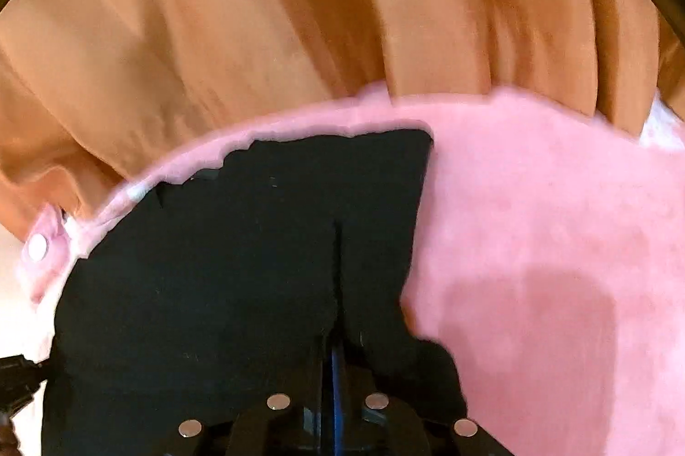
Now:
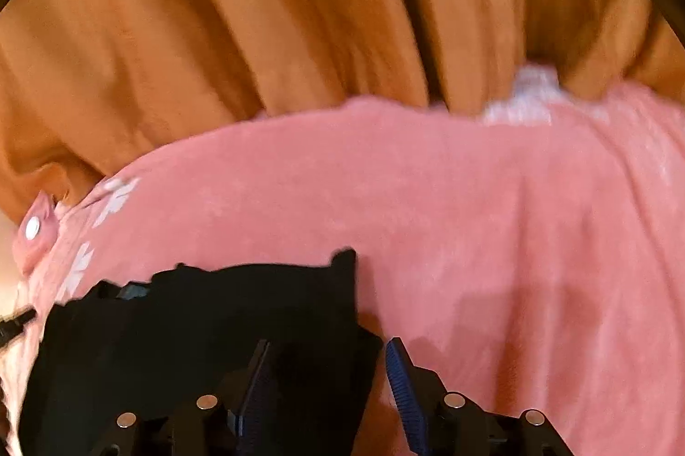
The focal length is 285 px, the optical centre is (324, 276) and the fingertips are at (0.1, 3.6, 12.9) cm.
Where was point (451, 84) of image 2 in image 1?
[623, 93]
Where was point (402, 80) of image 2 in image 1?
[570, 76]
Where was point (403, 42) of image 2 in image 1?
[582, 29]
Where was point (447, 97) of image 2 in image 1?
[613, 108]
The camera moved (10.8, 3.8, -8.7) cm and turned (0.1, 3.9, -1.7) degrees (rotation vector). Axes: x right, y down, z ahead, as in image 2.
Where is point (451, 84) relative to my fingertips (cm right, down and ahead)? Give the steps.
Same point in image 1: (623, 93)
Lens distortion: too large to triangulate
Depth by eye ≈ 19.5 cm
Right of the camera ≈ 11.5 cm
Down from the camera ≈ -17.4 cm
Offset = (right, down, depth) - fingertips = (11.5, -17.4, 19.5) - (0.1, 3.6, 12.9) = (11.4, -21.0, 6.6) cm
If I closed now, would that point be between the fingertips? no
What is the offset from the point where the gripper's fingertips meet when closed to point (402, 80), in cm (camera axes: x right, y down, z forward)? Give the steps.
Same point in image 1: (570, 76)
Lens distortion: too large to triangulate
Depth by eye ≈ 22.1 cm
Right of the camera ≈ 7.7 cm
Down from the camera ≈ -19.1 cm
Offset = (right, down, depth) - fingertips = (7.7, -19.1, 22.1) - (0.1, 3.6, 12.9) = (7.6, -22.7, 9.2) cm
If I closed now, would that point be between the fingertips? no
